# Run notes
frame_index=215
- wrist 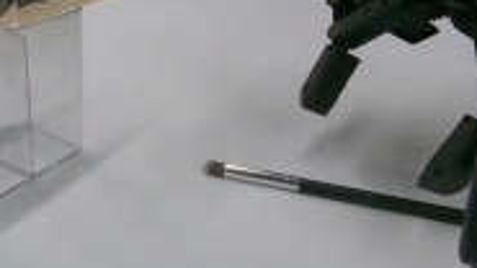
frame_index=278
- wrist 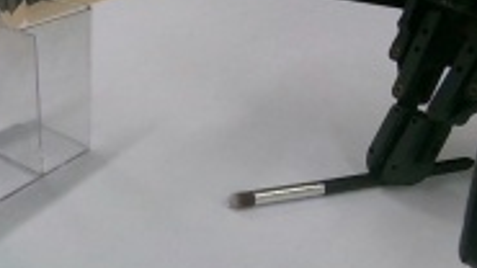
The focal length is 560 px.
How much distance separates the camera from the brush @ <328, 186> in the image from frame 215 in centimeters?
About 31.1 cm.
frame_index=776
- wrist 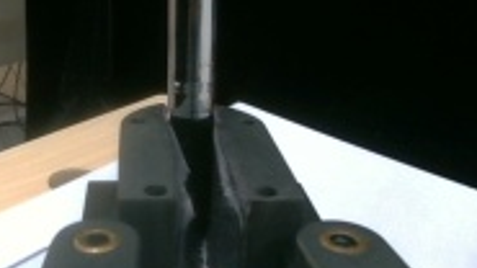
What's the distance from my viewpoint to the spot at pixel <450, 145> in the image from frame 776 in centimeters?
About 118.8 cm.
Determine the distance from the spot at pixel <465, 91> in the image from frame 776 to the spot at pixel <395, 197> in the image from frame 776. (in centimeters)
About 69.9 cm.
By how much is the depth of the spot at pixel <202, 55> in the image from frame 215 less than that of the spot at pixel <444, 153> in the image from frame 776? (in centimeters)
72.3 cm.
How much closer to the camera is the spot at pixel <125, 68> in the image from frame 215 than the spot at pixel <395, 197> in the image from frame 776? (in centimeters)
8.2 cm.
